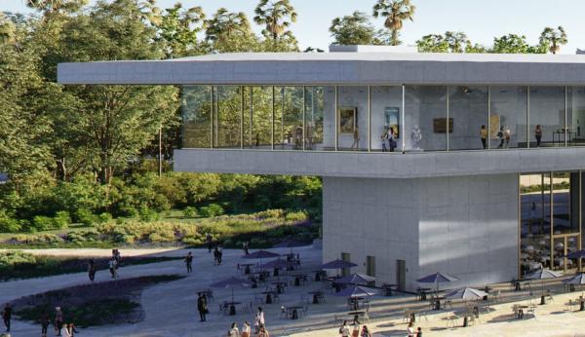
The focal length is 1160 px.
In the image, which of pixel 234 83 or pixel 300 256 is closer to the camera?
pixel 234 83

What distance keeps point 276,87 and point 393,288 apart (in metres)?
10.8

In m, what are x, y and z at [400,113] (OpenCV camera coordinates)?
(4.75, -2.43, 51.12)

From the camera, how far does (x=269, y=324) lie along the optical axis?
47.6 meters

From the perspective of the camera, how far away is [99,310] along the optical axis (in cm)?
5197

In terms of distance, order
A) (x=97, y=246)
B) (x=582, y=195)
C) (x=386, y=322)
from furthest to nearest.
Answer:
1. (x=97, y=246)
2. (x=582, y=195)
3. (x=386, y=322)

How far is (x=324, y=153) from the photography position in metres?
52.1

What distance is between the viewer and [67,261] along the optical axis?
65.9 m

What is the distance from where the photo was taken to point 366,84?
50.2 meters

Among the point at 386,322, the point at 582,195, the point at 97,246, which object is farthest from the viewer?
the point at 97,246

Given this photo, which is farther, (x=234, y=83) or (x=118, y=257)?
(x=118, y=257)

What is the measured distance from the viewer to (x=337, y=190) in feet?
185

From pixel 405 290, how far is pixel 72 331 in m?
15.8

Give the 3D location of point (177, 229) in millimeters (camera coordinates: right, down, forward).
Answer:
(-7590, 4037, 76750)

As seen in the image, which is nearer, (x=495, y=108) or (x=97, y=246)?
(x=495, y=108)

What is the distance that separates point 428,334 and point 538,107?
1550cm

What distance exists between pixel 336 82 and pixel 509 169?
10274mm

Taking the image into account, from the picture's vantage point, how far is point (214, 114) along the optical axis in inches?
2148

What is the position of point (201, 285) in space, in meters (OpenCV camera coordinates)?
(-4.53, 5.84, 57.62)

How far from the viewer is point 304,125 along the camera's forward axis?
174 feet

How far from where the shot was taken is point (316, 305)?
51.4 m

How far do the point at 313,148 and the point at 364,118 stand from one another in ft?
8.92

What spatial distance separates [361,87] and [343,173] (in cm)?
399
